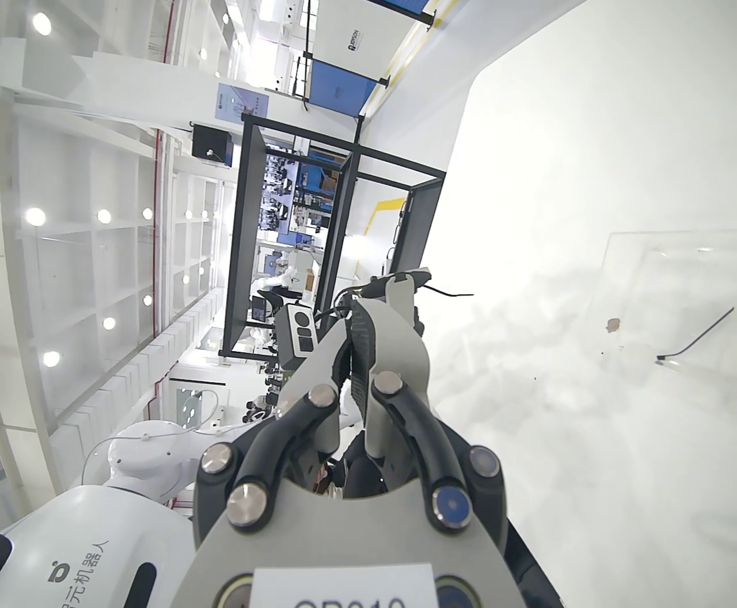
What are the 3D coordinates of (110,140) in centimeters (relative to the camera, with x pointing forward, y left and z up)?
(288.4, 278.6, 171.4)

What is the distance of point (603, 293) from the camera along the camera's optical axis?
251mm

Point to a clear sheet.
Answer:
[639, 270]

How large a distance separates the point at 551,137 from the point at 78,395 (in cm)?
451.3

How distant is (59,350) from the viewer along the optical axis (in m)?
2.65

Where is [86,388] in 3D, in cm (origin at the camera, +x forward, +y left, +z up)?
(303.7, 320.0, -108.5)

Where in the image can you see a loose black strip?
[707,330]

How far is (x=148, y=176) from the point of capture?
12.131 feet

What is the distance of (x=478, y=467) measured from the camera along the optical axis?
0.211 ft

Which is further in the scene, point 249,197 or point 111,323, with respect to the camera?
point 111,323

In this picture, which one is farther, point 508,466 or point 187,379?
point 187,379

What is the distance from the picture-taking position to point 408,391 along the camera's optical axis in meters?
0.08

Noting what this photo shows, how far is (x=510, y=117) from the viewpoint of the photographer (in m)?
0.41

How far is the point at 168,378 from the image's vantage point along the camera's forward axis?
4164 millimetres

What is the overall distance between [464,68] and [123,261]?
4247mm

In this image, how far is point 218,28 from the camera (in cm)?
387.8

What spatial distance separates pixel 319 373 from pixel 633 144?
0.34 m

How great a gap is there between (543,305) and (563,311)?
0.03m

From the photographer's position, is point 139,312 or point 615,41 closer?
point 615,41
